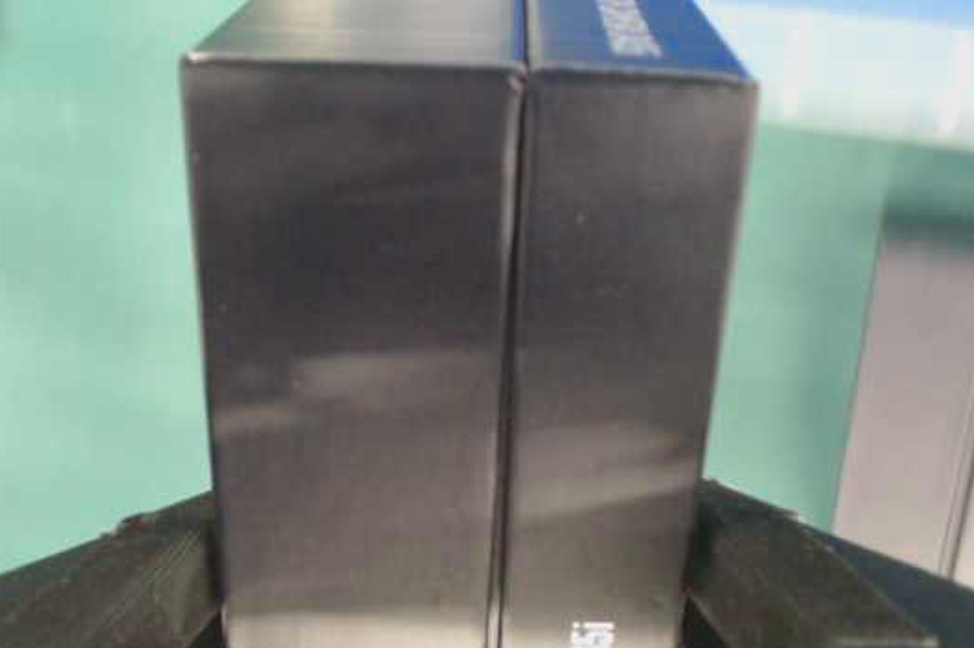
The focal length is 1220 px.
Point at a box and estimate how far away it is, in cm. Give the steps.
Location: (470, 450)
Endpoints: (212, 431), (705, 431)
Size in the image = 705 - 212 = 493 px
Physical size ≈ 4.8 cm
Depth = focal length · physical size / size in the image = 1220 · 4.8 / 493 = 11.9 cm
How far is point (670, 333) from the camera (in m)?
0.113
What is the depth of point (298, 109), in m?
0.101
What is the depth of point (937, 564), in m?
0.339
